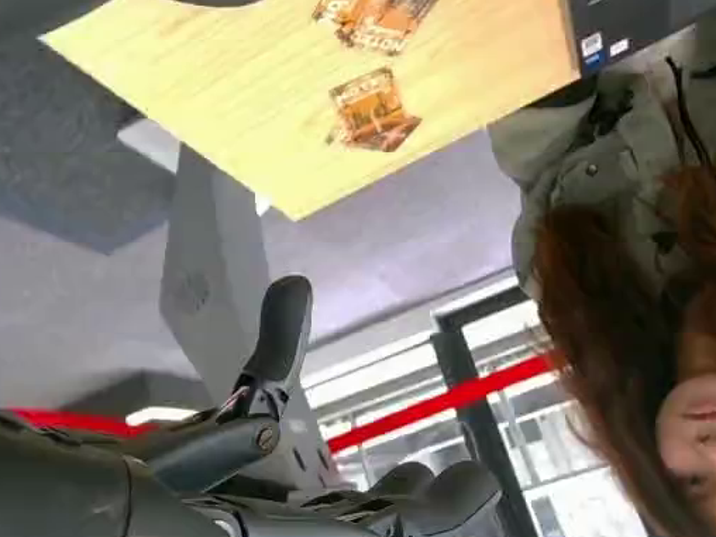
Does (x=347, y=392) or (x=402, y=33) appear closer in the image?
(x=402, y=33)

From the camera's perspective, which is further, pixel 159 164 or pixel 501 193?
pixel 501 193

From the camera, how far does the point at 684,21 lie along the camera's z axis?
0.559 metres

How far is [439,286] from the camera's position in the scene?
354.6 cm

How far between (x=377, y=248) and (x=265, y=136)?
2.305 metres

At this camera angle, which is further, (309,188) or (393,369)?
(393,369)

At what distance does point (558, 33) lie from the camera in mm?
541

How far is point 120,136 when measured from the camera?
5.137ft

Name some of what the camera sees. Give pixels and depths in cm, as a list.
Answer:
- single card (371, 107): 55.3 cm

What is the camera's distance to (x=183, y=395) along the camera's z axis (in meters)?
3.533

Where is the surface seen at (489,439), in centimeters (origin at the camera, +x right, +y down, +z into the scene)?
(76.2, 99.6, 355.1)

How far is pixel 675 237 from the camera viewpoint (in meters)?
0.741

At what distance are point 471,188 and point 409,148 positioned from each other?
200.2 cm

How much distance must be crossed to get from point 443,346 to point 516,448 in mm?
736

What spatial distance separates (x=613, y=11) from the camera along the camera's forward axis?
51.6 centimetres

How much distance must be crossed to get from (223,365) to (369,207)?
130.6 cm

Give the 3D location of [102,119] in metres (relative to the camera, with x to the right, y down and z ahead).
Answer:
(-0.661, -0.385, 1.554)

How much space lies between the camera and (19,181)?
167.1 cm
